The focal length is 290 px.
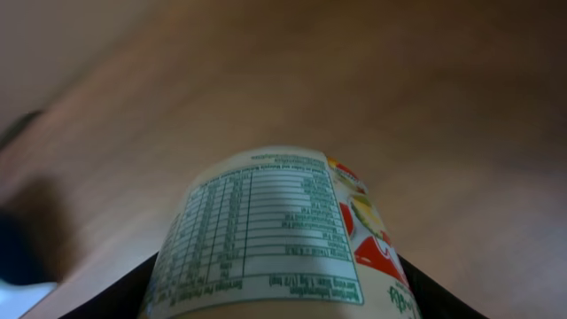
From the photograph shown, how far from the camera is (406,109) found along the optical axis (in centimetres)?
26.3

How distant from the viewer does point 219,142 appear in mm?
290

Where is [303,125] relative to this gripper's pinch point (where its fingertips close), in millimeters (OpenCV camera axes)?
(22, -67, 183)

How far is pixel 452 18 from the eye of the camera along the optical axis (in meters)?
0.264

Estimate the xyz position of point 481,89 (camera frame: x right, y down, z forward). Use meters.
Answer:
(0.179, -0.061, 0.253)

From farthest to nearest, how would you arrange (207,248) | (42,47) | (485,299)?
(42,47)
(485,299)
(207,248)

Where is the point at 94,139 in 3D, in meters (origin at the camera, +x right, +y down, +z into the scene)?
(-0.206, -0.021, 0.315)

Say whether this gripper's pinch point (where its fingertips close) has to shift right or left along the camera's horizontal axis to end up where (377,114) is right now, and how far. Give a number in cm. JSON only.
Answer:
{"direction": "right", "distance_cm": 9.0}

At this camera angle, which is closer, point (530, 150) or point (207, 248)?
point (207, 248)

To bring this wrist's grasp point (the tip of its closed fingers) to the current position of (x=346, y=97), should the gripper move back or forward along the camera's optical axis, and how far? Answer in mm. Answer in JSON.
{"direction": "forward", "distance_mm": 178}

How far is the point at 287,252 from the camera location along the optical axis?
6.2 centimetres

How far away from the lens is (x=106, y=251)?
299mm

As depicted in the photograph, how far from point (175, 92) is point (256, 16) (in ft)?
0.381

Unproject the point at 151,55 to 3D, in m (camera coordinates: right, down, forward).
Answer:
(-0.141, -0.113, 0.313)

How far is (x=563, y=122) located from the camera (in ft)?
0.787

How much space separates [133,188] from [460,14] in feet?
1.191

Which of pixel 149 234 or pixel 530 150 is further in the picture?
pixel 149 234

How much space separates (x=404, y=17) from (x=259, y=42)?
143 mm

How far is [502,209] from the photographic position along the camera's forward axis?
241 mm

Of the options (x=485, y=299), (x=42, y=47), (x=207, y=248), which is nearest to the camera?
(x=207, y=248)

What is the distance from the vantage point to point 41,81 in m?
0.299

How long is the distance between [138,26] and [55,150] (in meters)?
0.169

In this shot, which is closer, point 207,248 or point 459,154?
point 207,248

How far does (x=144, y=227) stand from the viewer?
0.294 meters

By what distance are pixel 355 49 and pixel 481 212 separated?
0.184 meters

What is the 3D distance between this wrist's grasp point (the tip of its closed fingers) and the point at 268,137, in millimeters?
195

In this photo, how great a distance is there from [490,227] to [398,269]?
228 mm
